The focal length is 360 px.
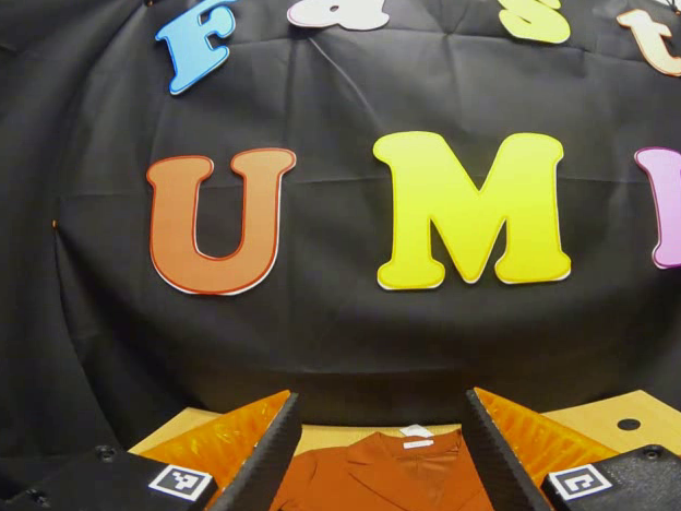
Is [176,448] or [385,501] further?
[385,501]

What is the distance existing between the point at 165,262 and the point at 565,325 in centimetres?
72.4

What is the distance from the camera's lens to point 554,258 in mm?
493

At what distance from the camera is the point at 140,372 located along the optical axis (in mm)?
659

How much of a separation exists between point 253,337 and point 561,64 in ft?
2.79

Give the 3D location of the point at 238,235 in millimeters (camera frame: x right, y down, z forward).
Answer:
(-174, -38, 574)

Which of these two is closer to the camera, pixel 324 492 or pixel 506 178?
pixel 324 492

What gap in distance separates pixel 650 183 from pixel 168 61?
106.0cm

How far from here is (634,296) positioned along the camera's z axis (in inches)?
18.50

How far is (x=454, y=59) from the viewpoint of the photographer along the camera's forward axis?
530 mm

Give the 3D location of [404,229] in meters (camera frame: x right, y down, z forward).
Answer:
(0.098, -0.045, 0.528)

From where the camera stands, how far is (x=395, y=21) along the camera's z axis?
0.55 meters

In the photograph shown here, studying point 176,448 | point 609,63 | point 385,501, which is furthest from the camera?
point 609,63

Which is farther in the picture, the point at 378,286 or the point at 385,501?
the point at 378,286

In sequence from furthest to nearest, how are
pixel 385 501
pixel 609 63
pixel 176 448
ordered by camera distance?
pixel 609 63, pixel 385 501, pixel 176 448

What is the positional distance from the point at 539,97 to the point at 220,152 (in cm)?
59.9

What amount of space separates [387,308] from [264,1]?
0.79 metres

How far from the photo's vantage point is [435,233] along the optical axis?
52.5 centimetres

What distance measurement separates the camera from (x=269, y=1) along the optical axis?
582 millimetres

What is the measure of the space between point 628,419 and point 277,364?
0.69 metres

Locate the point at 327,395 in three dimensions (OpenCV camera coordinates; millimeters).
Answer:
(-29, 290, 593)

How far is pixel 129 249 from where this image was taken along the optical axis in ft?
1.96

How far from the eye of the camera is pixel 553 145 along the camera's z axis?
1.627 feet
